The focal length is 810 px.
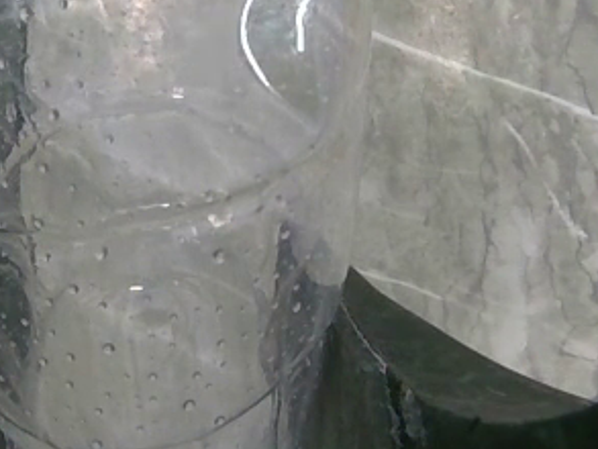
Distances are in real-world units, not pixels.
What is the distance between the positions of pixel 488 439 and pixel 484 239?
0.237 metres

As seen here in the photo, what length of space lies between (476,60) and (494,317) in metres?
0.086

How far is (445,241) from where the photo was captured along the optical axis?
27.9 cm

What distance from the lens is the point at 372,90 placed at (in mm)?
278

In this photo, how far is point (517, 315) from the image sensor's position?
27.8 cm

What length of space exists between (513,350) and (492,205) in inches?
1.87

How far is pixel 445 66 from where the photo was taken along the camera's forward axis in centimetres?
27.8

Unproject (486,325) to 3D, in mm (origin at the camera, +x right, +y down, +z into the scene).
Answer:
(60, 32, 279)

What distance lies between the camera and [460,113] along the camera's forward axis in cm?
27.8

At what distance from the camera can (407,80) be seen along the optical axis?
0.279 m

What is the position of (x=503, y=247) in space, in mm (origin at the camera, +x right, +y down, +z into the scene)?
(66, 7, 278)

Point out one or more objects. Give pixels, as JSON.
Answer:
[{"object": "clear bottle", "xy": [107, 129]}]

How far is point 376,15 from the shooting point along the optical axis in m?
0.278

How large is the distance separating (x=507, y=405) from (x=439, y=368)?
0.012 metres

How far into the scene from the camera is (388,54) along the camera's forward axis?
27.8 centimetres
